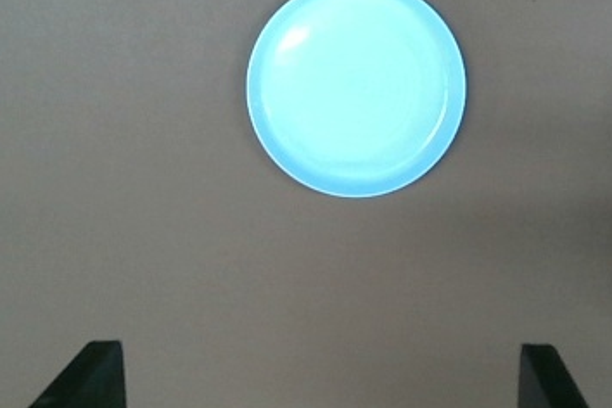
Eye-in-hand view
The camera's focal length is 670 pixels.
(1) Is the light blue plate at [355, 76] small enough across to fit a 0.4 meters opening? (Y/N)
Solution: Y
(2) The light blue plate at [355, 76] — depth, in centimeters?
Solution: approximately 58.1 centimeters
